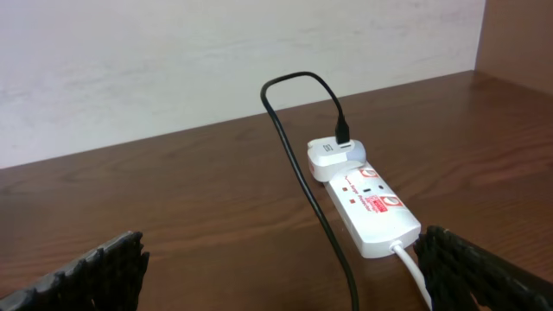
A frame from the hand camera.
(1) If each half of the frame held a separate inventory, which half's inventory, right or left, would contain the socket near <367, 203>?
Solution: Right
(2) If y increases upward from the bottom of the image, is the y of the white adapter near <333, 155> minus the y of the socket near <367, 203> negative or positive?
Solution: Positive
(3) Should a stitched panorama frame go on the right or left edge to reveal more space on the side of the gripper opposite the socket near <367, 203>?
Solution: Left
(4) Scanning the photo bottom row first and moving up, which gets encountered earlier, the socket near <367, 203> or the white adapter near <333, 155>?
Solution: The socket
